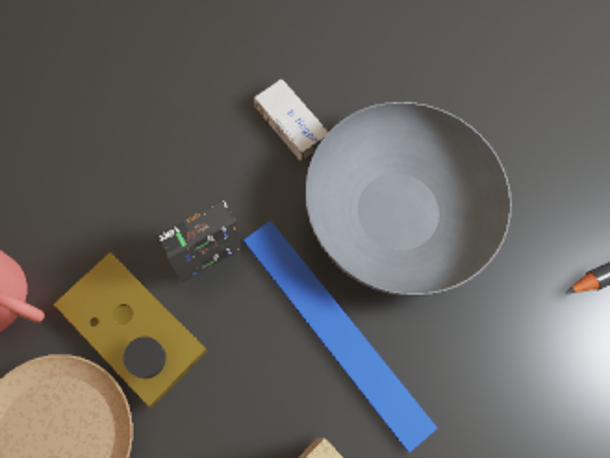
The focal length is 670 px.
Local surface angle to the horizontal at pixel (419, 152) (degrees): 27 deg
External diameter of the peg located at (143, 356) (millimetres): 33 millimeters
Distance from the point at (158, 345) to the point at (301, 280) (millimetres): 138 millimeters
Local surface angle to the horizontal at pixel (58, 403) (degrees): 0 deg
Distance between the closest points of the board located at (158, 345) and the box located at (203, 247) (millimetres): 26 millimeters
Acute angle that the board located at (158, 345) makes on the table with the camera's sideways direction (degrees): 43 deg
